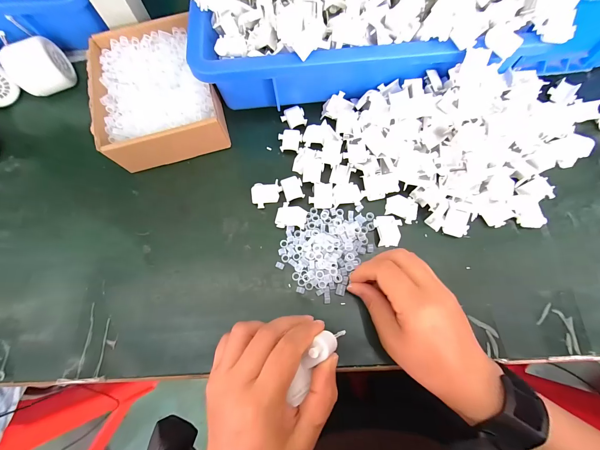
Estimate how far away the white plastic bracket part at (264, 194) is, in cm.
30.9
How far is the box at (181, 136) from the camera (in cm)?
33.0
